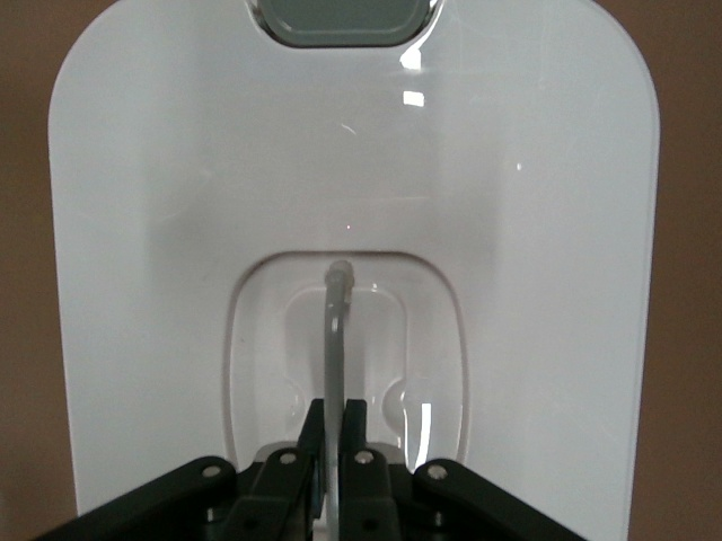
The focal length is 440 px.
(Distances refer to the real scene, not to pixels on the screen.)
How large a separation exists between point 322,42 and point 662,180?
316mm

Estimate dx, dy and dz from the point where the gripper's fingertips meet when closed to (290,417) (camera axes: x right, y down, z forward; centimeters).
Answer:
(-1.8, -0.7, 0.4)

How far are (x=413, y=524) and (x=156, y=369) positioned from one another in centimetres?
10.6

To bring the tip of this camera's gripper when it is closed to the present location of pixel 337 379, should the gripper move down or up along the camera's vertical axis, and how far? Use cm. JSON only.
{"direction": "up", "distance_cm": 3.2}

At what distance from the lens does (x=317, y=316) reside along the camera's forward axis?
15.6 centimetres

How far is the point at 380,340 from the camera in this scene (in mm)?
158

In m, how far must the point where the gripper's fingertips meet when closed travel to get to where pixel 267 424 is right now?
0.028

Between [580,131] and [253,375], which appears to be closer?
[580,131]

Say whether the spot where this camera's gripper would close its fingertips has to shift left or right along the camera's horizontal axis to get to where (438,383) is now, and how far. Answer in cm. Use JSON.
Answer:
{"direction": "right", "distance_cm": 3.7}

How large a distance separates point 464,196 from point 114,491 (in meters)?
0.162

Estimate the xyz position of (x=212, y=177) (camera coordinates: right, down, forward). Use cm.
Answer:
(-5.3, -3.4, 15.3)

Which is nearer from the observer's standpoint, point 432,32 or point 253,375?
point 432,32

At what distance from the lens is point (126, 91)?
0.475 feet

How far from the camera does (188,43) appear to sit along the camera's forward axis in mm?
142

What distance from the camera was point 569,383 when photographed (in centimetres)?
15.5

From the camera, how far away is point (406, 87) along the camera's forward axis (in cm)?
14.6

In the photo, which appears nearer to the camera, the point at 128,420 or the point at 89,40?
the point at 89,40

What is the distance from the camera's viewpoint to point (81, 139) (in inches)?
5.76

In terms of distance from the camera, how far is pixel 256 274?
0.528ft

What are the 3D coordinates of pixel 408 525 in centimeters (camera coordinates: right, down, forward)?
(1.1, 6.2, 10.8)

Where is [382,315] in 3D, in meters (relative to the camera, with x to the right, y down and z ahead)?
(0.007, 0.014, 0.158)

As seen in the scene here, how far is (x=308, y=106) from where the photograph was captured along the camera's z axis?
0.148m

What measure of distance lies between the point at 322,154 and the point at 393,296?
0.182 feet

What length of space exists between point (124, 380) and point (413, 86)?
14.6 centimetres

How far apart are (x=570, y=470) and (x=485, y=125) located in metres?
0.129
